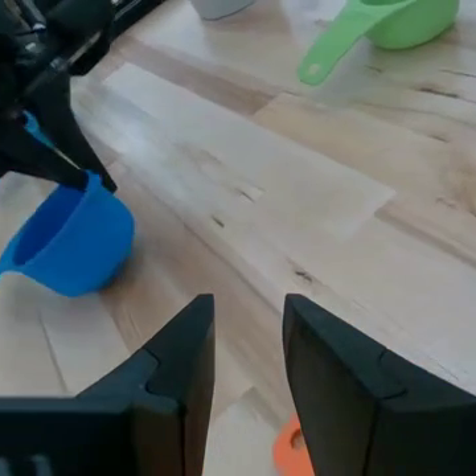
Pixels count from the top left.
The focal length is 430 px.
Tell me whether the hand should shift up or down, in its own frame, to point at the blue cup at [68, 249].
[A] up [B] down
[B]
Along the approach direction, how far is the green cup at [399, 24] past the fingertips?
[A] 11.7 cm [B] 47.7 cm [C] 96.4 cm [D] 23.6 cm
[D]
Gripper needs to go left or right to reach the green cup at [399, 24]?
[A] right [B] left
[A]
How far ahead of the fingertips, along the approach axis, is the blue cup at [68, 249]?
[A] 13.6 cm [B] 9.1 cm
[A]
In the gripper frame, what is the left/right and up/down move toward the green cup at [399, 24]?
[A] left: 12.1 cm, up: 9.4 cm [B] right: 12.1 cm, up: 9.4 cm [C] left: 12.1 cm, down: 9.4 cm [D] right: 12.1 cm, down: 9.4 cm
[B]
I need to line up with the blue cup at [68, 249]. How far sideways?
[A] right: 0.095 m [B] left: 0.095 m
[B]
